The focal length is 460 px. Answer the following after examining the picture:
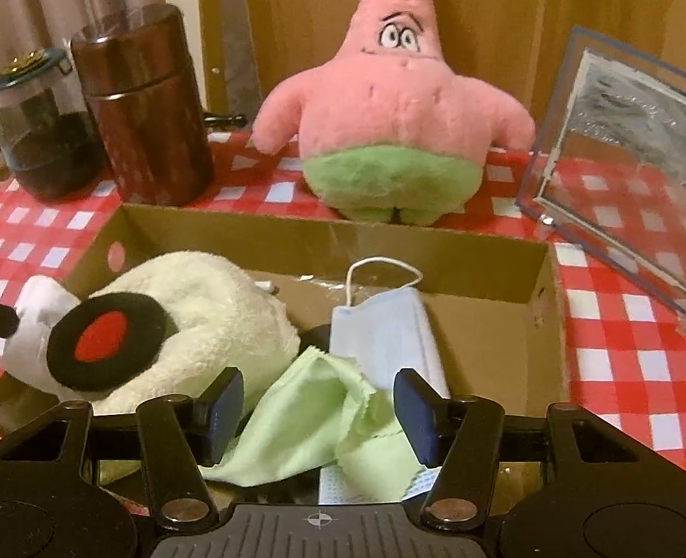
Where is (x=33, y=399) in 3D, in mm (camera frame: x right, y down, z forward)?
(-207, 83, 249)

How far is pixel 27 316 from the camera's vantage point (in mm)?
252

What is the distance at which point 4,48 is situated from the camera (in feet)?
4.371

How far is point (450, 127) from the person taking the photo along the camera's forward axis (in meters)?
0.330

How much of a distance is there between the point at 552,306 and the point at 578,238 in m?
0.137

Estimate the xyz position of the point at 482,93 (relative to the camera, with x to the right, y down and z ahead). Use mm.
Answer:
(117, -152, 346)

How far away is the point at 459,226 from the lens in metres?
0.395

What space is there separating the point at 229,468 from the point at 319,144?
0.253 meters

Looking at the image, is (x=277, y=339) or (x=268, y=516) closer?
(x=268, y=516)

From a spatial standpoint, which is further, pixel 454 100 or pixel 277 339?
pixel 454 100

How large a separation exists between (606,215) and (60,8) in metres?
1.746

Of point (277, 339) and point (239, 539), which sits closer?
point (239, 539)

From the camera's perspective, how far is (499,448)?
3.22 inches

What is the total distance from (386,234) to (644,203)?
21.9cm

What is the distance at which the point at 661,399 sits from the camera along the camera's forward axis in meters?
0.266

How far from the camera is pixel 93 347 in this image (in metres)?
0.235

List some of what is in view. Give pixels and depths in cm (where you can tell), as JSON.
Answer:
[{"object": "glass jar", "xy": [43, 133]}, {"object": "pale green cloth", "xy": [320, 413], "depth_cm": 20.2}, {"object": "shallow cardboard box", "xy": [503, 262], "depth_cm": 30.9}, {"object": "black-and-red felt disc", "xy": [106, 338], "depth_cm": 24.0}, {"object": "dark red canister", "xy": [142, 109], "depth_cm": 36.0}, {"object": "blue face mask", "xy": [386, 328], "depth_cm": 27.5}]

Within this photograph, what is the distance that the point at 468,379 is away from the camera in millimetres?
294
